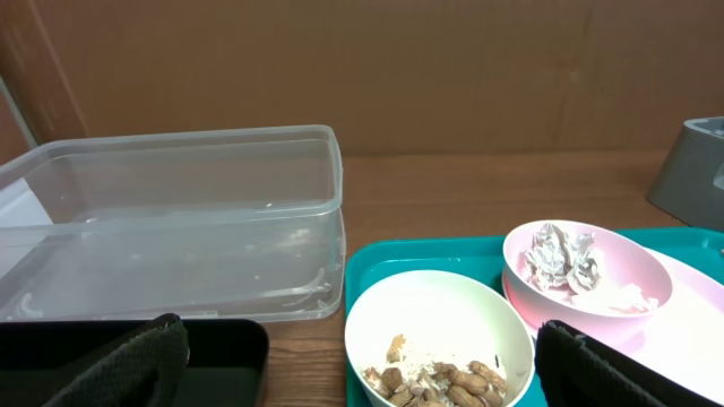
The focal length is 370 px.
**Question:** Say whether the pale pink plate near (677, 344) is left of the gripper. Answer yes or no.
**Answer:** no

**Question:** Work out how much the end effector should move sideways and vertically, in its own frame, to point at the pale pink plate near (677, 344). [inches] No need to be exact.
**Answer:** 9 to the right / 6 down

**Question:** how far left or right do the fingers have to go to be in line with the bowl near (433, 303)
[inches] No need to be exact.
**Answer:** 2 to the right

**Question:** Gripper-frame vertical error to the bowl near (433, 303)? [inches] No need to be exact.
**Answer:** 5 down

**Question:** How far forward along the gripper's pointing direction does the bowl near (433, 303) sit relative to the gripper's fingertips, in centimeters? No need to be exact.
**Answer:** 15

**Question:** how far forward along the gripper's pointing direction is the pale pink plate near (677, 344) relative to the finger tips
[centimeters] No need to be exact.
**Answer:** 13

